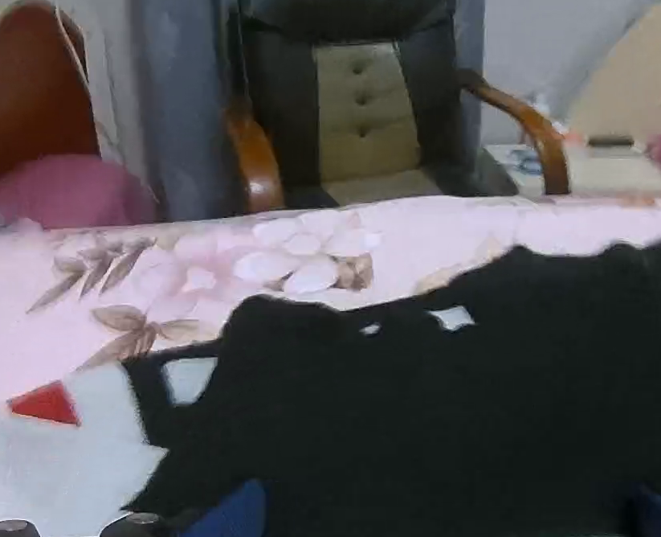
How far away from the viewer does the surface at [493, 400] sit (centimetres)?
16.6 centimetres
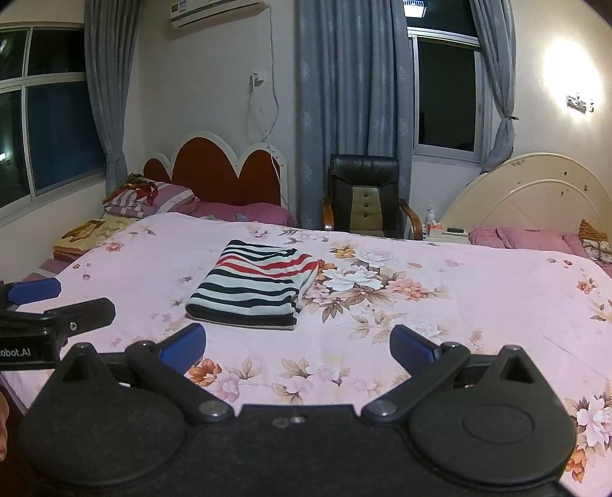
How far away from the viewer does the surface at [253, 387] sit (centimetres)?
35.3 centimetres
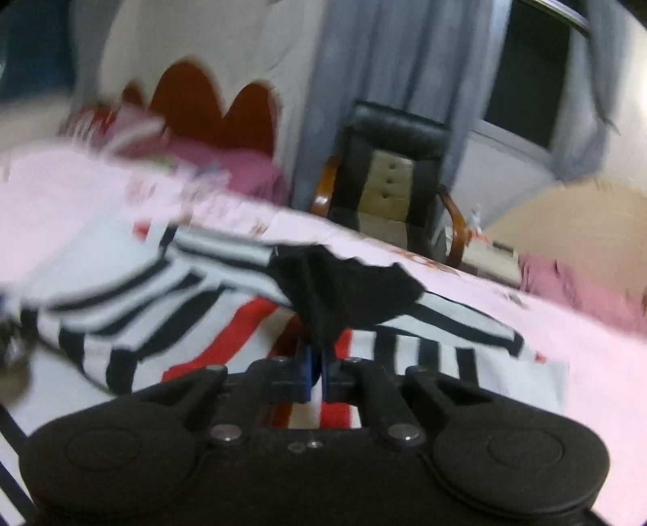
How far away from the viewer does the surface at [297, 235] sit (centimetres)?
34.9 centimetres
